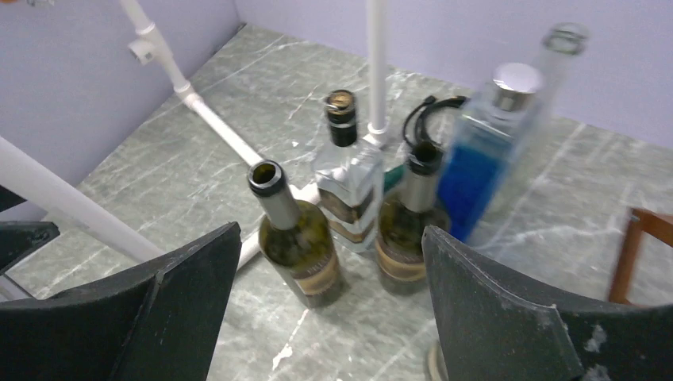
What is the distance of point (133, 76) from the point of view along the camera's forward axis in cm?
68.2

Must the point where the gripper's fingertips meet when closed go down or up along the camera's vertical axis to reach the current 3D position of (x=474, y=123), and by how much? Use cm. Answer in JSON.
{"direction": "up", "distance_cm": 7.4}

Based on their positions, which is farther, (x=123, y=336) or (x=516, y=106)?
(x=516, y=106)

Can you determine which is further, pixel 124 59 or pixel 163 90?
pixel 163 90

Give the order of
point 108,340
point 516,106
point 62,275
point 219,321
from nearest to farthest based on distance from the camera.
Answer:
point 108,340 < point 219,321 < point 516,106 < point 62,275

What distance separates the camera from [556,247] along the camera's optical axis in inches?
19.87

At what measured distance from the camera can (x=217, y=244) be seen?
0.402 ft

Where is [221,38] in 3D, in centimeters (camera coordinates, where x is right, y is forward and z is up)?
(-30.1, 84.6, 37.1)

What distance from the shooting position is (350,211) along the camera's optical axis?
1.326 feet

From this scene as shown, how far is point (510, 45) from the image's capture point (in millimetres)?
585

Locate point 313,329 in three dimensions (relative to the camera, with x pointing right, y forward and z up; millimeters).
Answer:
(-40, 474, -194)

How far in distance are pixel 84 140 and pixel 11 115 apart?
4.62 inches

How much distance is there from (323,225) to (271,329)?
228mm

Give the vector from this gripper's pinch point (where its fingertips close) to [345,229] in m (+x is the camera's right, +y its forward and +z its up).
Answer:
(0.010, 0.314, -0.036)

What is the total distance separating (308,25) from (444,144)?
1.384ft

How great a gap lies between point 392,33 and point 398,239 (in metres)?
0.499

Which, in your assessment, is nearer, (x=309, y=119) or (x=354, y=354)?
(x=354, y=354)

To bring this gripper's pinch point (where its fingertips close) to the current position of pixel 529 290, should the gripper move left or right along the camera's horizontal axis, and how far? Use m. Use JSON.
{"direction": "right", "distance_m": 0.049}

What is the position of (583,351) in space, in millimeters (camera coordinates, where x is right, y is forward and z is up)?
(37, 52, -25)

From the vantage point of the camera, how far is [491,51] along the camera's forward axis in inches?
24.03

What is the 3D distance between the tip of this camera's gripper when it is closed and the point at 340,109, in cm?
17.9

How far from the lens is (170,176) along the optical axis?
63.1 cm

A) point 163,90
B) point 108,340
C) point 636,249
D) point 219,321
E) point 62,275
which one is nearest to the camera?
point 108,340

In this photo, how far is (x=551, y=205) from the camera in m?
0.539

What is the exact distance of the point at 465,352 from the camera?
0.097 metres

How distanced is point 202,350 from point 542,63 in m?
0.354

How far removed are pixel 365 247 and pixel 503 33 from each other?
426 millimetres
